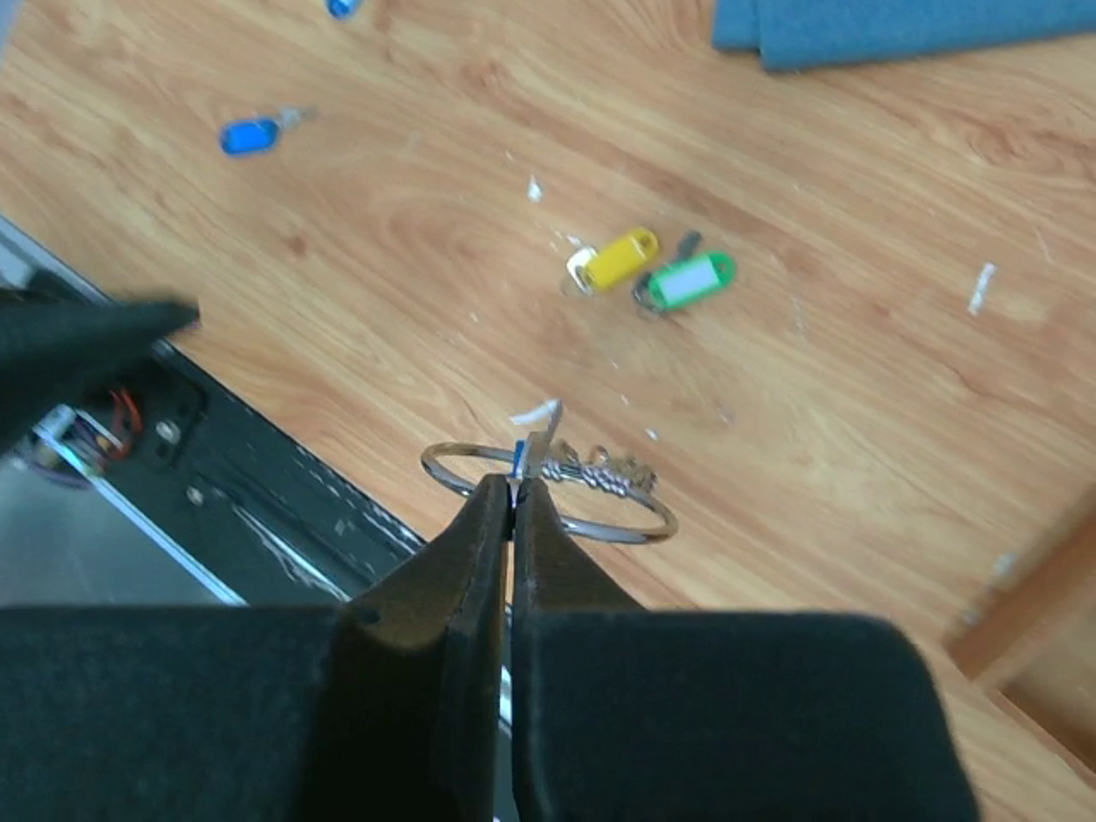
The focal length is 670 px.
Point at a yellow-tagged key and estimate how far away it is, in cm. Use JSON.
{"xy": [625, 256], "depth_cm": 39.0}
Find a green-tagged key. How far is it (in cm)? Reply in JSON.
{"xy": [690, 281], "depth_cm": 37.8}
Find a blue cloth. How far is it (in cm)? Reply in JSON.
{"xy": [793, 33], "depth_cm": 35.2}
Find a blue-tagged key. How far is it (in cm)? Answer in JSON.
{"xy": [257, 136], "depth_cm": 46.9}
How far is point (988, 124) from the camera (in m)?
0.342
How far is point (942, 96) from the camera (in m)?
0.348
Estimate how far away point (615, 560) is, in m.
0.398
